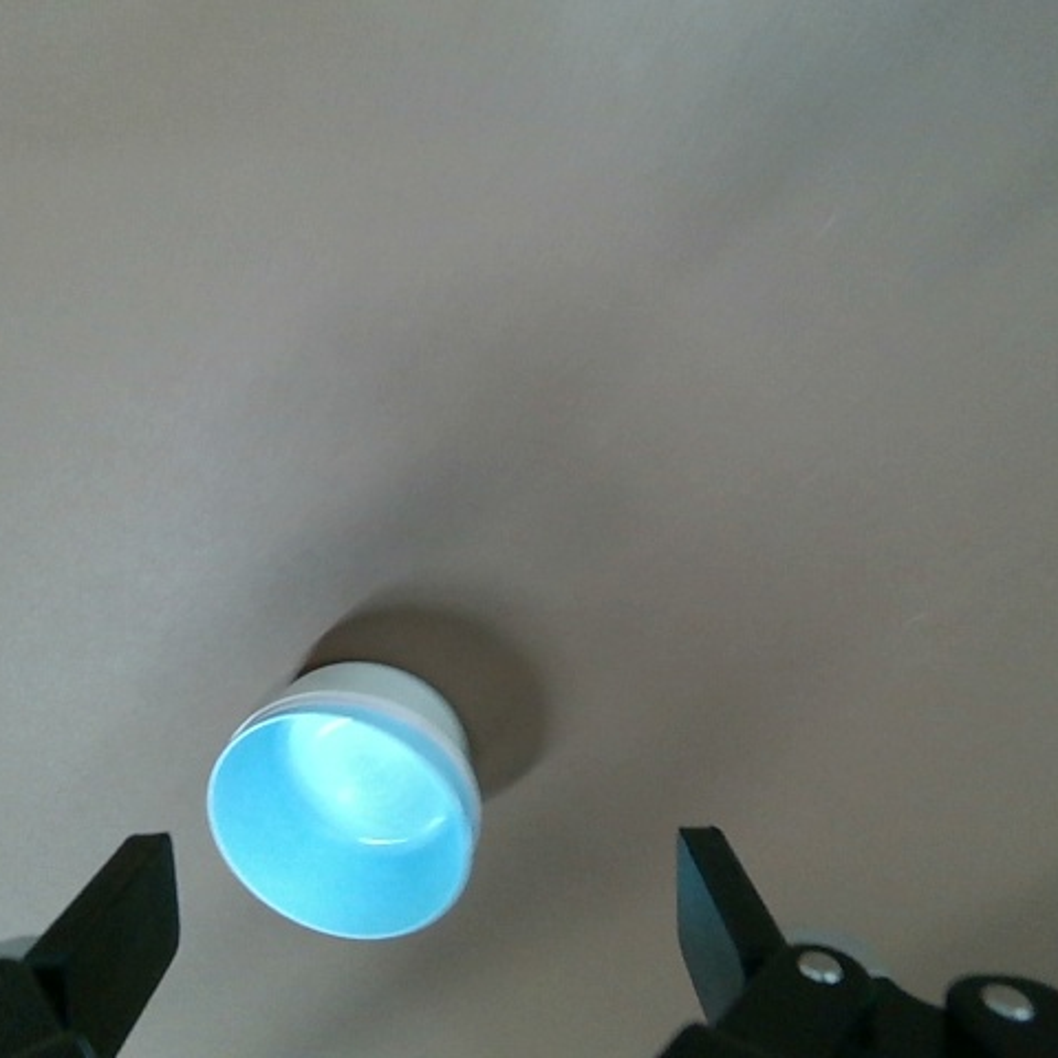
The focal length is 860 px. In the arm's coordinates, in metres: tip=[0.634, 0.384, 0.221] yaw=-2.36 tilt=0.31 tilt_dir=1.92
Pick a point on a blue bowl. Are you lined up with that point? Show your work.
Blue bowl: at (342, 829)
Going straight down, the gripper lands at: (520, 473)
Offset right in the image: about -0.081 m
Offset up in the image: about -0.166 m
Image right, in the arm's axes = (cos(yaw), sin(yaw)) = (cos(-2.36), sin(-2.36)) = (-0.710, -0.704)
Image up, in the arm's axes = (-sin(yaw), cos(yaw)) = (0.704, -0.710)
Move = offset right * image right + offset up * image up = -0.081 * (-0.710, -0.704) + (-0.166) * (0.704, -0.710) = (-0.059, 0.175) m
New position = tip + move = (0.634, 0.384) + (-0.059, 0.175) = (0.575, 0.559) m
Distance to move = sqrt((-0.059)^2 + 0.175^2) = 0.185 m
Lined up (within 0.02 m)? 0.185 >= 0.02, so no
